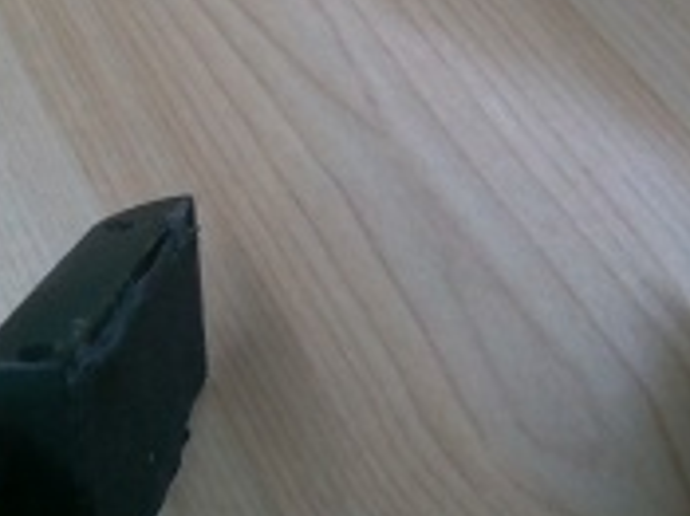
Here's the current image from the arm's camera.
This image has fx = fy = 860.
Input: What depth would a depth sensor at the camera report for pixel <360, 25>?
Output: roughly 13.0 centimetres
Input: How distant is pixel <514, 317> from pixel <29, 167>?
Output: roughly 6.9 centimetres
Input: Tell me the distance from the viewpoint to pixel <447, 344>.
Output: roughly 10.7 centimetres
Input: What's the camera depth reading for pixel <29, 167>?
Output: roughly 12.1 centimetres
